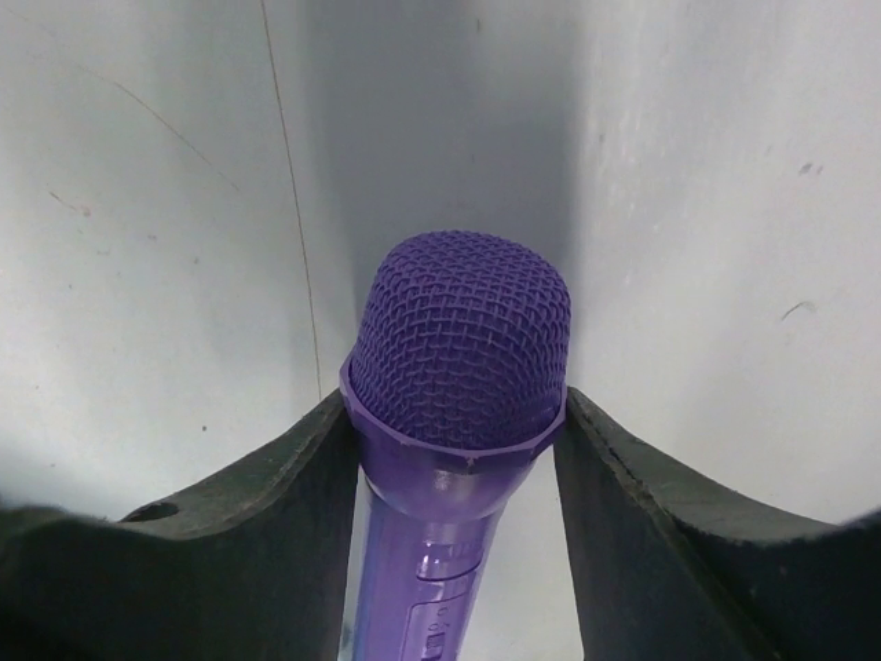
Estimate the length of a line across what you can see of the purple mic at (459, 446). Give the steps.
Actual size ≈ 3.8 cm
Endpoints: (361, 446), (547, 446)
Size in pixels = 547 - 361 = 186 px
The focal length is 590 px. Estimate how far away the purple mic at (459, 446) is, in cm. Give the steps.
Distance = focal length · actual size / size in pixels = 590 · 3.8 / 186 = 12.1 cm
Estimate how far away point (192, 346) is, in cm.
16.4
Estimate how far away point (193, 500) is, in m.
0.079
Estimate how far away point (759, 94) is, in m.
0.129
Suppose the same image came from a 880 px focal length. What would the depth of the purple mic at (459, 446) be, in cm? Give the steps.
Distance = focal length · actual size / size in pixels = 880 · 3.8 / 186 = 18.0 cm
